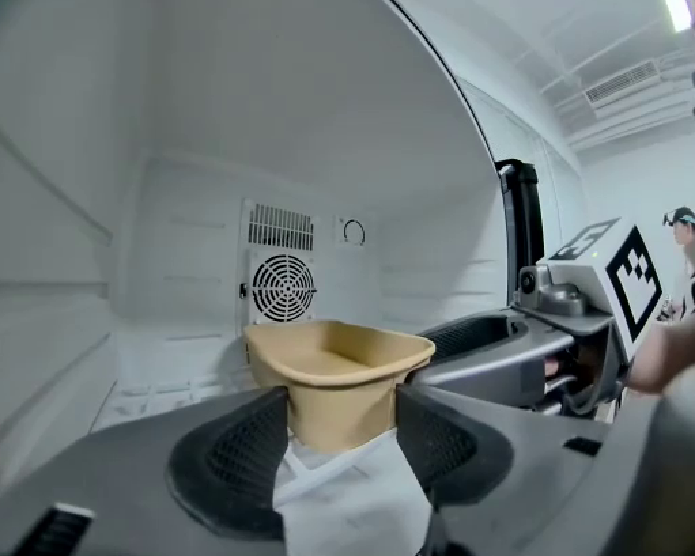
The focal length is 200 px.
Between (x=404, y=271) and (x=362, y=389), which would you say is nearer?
(x=362, y=389)

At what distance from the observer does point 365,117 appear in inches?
5.68

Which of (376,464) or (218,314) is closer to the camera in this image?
(218,314)

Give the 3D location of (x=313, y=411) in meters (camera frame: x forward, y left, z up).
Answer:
(0.084, 0.016, -0.062)

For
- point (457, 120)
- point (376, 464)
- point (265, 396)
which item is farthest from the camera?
point (376, 464)

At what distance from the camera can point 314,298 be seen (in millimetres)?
272

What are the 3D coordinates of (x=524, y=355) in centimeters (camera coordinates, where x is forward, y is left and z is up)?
(7.9, -8.8, -3.7)

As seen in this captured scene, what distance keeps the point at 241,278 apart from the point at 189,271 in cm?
5.4

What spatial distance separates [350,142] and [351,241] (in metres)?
0.169

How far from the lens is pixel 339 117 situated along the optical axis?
143mm

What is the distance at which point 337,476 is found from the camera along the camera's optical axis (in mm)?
218

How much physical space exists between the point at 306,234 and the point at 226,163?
0.129 meters

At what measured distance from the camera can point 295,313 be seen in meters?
0.245

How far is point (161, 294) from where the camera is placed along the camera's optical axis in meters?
0.152

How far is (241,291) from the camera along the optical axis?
0.206 metres

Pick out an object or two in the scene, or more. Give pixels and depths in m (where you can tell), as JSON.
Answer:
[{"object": "container", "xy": [340, 370]}, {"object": "round fan grille", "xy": [282, 286], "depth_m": 0.232}]

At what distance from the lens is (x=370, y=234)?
35.5 cm

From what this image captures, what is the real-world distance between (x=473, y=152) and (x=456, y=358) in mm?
207
